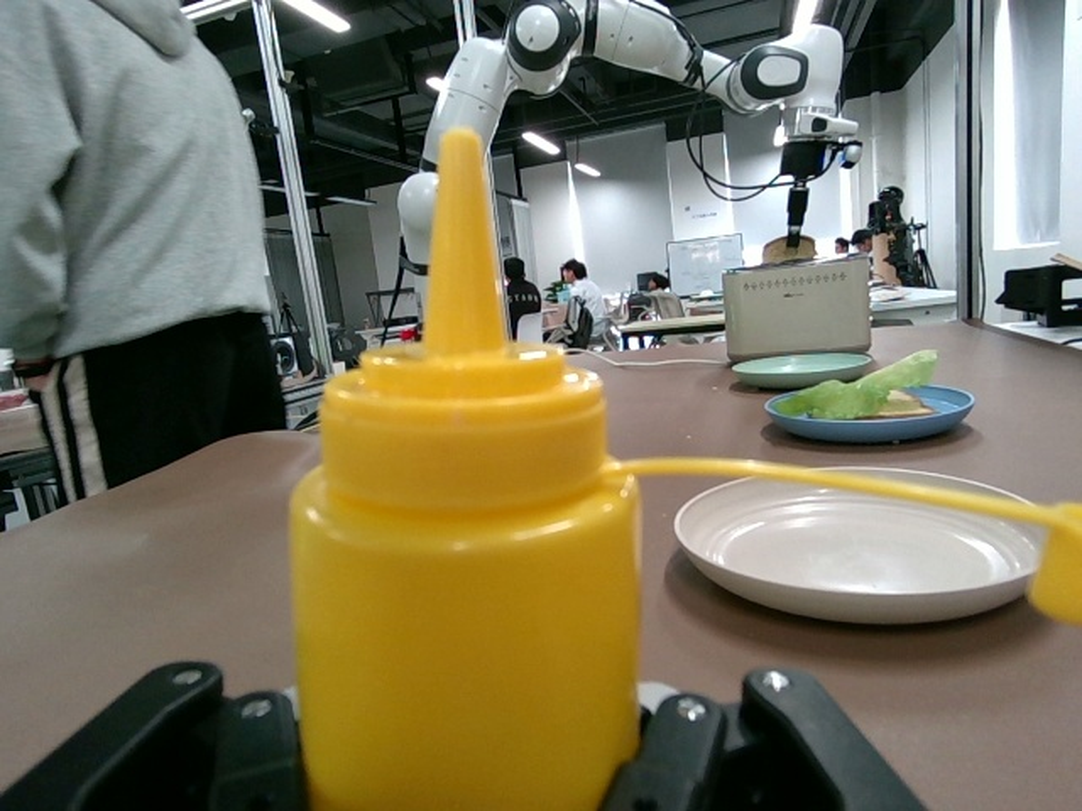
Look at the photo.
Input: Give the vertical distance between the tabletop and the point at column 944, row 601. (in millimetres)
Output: It's 24mm up.
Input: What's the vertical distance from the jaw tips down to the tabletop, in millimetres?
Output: I'd estimate 88mm.
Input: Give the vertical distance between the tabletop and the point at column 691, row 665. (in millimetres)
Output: Its height is 0mm.
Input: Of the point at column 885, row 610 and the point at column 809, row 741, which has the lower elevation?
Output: The point at column 885, row 610 is lower.
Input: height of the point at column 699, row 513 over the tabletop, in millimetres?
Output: Its height is 20mm.
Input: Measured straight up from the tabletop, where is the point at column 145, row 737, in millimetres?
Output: It's 122mm up.
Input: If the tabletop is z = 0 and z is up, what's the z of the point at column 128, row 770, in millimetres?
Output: It's 120mm up.
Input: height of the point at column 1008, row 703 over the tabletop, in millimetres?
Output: Its height is 0mm.
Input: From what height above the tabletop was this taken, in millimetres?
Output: The camera is at 174mm.
